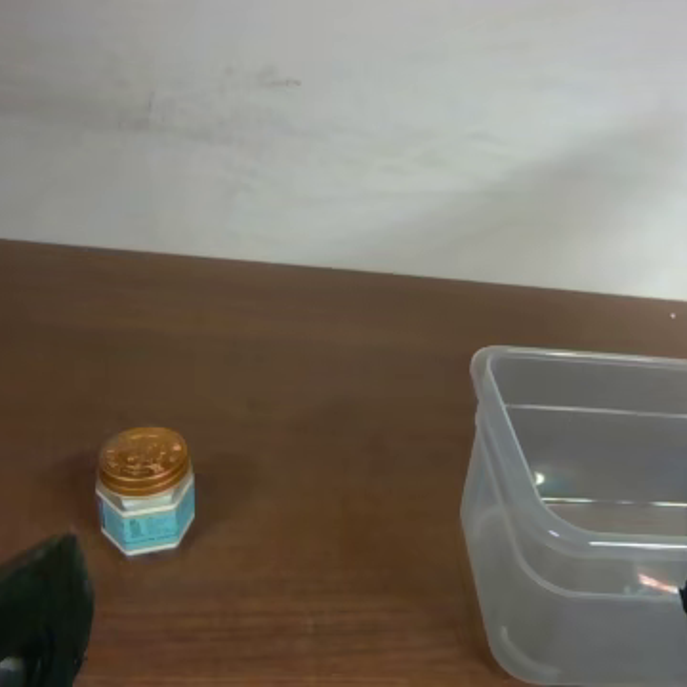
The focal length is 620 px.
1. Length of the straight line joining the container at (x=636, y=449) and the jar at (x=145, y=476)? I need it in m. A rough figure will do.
0.26 m.
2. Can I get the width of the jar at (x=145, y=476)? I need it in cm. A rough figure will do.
4 cm.
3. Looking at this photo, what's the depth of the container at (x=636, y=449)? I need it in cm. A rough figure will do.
35 cm.
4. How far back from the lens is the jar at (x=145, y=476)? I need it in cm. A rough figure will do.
28 cm.
